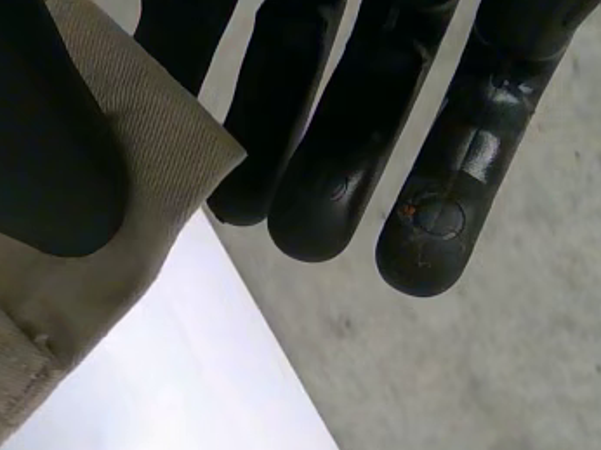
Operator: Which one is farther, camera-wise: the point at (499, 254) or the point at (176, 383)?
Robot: The farther one is the point at (499, 254).
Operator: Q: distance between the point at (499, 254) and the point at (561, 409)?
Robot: Somewhere around 155 mm.
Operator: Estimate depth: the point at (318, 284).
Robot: About 733 mm.
